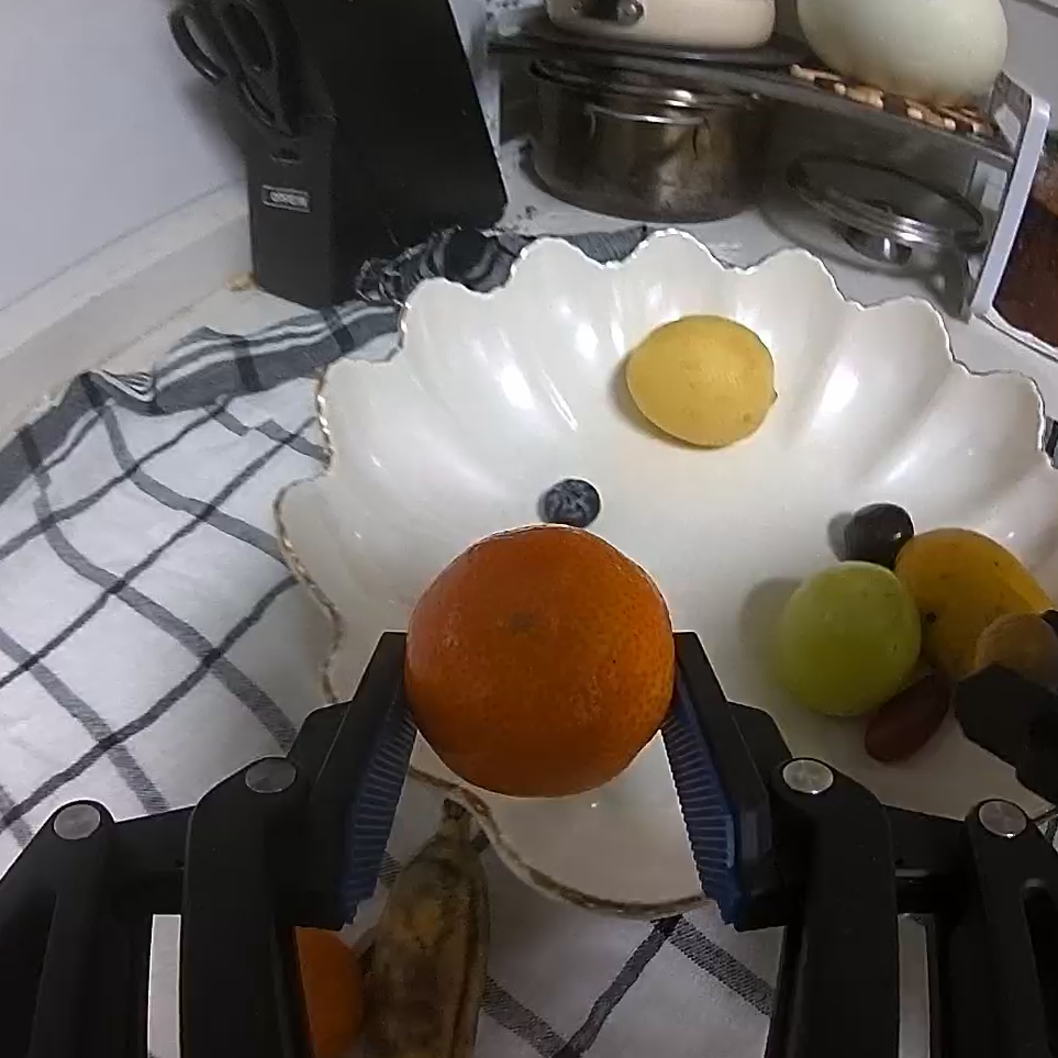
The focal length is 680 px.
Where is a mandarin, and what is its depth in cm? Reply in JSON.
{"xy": [542, 641], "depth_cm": 9.5}
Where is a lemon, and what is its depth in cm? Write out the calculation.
Location: (700, 378)
Edges: (653, 329), (754, 430)
Apparent size = √((754 − 653)² + (430 − 329)²) = 143 px
Physical size ≈ 5.8 cm
Distance from the camera = focal length × physical size / apparent size = 680 × 5.8 / 143 = 27.6 cm
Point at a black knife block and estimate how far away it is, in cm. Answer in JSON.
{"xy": [382, 154], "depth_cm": 34.1}
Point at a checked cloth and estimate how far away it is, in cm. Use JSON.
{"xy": [102, 625], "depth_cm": 22.6}
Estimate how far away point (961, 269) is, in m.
0.454
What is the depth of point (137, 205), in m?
0.342
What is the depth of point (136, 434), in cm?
30.3
